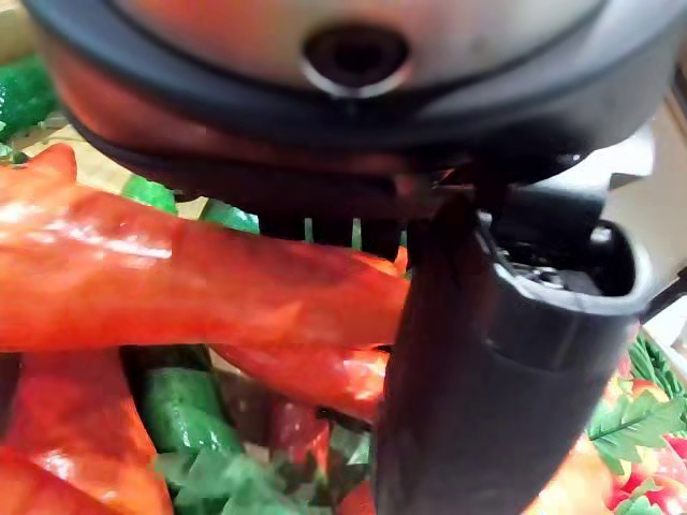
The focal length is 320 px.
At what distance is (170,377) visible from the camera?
0.371 feet

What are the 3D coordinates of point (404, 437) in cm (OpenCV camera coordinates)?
(1.0, 3.4, 6.8)

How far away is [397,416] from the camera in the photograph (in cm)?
7.0

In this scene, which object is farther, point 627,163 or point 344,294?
point 344,294

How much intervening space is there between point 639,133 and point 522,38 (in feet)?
0.13

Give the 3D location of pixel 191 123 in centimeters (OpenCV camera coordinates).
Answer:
(-2.7, -2.4, 5.2)

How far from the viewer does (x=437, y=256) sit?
6.1cm

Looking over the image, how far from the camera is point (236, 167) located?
6.2 centimetres

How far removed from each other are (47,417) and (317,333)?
3.12 inches

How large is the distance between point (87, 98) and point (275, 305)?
6.2 cm

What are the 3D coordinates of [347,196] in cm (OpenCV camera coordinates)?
(-0.2, -1.7, 7.2)

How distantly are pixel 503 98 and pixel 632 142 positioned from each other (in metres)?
0.04

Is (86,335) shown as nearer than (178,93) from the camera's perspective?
No

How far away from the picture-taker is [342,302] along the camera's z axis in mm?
94

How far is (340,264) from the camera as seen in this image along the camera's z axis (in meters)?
0.10

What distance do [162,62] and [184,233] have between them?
58 mm

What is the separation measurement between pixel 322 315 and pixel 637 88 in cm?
8.2

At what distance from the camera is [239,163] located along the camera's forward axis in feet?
0.20

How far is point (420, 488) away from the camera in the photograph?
0.220 feet

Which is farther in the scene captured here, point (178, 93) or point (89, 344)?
point (89, 344)

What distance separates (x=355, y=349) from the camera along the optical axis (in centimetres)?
10.4
